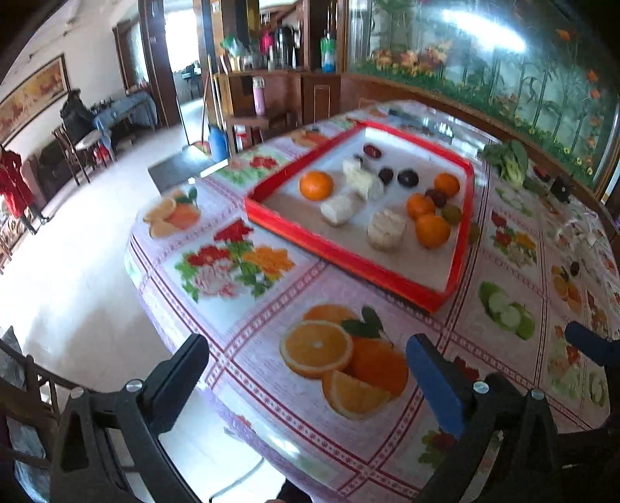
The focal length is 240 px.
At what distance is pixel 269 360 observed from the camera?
14.9 cm

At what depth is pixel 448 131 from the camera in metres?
0.43

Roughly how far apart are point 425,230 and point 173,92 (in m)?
3.88

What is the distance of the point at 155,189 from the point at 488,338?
2119 millimetres

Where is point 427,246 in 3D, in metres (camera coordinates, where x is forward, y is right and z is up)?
(0.205, 0.115, 0.019)

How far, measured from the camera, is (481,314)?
0.17 meters

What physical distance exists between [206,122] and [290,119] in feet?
3.45

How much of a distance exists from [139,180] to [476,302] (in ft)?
8.16

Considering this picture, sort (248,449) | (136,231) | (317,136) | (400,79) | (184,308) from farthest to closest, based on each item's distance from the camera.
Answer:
(400,79)
(248,449)
(317,136)
(136,231)
(184,308)

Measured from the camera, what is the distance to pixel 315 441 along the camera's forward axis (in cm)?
11.7

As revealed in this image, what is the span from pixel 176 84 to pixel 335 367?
16.187ft

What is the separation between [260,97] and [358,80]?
0.61 meters

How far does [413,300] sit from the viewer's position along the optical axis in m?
0.17

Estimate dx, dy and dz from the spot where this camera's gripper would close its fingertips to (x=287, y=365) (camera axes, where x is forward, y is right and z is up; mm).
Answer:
(16, -13, -30)

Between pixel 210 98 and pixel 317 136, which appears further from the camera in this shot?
pixel 210 98

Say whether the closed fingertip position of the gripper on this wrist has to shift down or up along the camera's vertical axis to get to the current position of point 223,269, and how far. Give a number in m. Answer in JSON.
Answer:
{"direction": "up", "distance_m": 0.032}

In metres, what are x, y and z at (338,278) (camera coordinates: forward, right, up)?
(0.196, 0.026, -0.010)

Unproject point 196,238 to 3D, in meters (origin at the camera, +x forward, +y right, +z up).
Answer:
(0.217, -0.110, 0.027)

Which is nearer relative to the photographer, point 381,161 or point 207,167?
point 381,161

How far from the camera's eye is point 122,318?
0.89 metres

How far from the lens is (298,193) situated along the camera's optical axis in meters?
0.26

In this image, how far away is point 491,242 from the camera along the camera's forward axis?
0.23m

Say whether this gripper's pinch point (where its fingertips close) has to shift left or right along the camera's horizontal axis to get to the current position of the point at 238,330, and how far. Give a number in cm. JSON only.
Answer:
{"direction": "left", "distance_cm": 4.8}

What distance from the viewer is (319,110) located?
1317 millimetres

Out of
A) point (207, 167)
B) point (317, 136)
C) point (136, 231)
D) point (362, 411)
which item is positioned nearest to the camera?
point (362, 411)

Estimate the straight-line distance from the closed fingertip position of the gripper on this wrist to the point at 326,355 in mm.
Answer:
35

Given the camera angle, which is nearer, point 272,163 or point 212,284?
point 212,284
